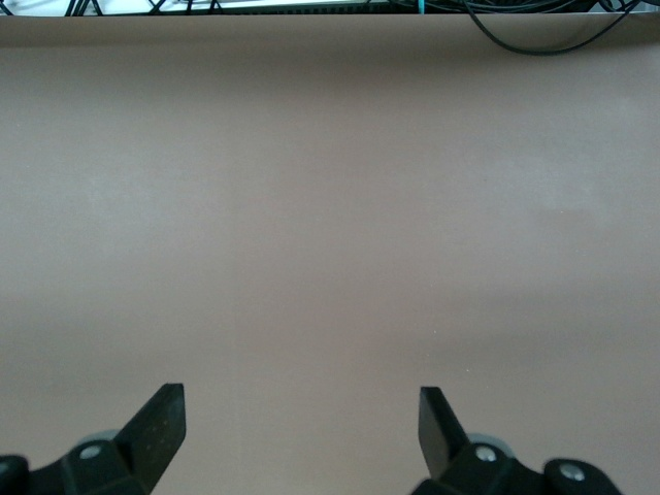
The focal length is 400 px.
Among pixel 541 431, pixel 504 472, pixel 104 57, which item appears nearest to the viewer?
pixel 504 472

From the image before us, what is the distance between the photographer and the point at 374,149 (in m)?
0.585

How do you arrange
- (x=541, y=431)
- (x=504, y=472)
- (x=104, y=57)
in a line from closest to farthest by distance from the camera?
1. (x=504, y=472)
2. (x=104, y=57)
3. (x=541, y=431)

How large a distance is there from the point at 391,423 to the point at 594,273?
1.254ft

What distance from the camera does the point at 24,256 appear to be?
57.7cm

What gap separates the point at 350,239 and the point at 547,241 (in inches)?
11.69

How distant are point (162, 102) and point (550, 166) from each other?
57.8cm

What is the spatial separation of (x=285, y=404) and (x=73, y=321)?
335 millimetres

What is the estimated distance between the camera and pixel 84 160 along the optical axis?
57.4cm

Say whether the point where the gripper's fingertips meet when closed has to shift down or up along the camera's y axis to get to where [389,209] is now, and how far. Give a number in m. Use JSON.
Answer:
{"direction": "up", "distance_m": 0.118}

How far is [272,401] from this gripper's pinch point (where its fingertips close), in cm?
46.9

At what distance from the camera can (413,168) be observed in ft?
1.928

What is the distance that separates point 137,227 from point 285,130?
258 mm

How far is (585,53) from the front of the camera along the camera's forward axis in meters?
0.587

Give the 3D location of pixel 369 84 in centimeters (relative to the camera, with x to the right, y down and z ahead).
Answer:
(5.4, -24.1, 58.0)

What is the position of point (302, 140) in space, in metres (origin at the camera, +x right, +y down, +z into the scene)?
(-0.044, -0.158, 0.582)

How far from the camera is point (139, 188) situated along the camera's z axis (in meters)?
0.578

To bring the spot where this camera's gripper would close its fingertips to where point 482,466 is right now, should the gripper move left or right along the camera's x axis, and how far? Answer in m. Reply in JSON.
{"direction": "right", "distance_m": 0.048}

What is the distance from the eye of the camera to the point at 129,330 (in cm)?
58.6

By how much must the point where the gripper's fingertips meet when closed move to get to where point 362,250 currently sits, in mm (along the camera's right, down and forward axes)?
(55, -58, 426)

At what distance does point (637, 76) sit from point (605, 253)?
0.874ft

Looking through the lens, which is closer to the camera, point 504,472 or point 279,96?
point 504,472

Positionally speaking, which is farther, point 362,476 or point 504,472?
point 362,476

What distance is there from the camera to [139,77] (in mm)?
571

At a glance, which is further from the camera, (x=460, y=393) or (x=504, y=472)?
(x=460, y=393)

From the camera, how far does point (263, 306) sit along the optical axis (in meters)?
0.590

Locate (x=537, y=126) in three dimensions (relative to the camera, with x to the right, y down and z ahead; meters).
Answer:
(0.305, -0.183, 0.590)
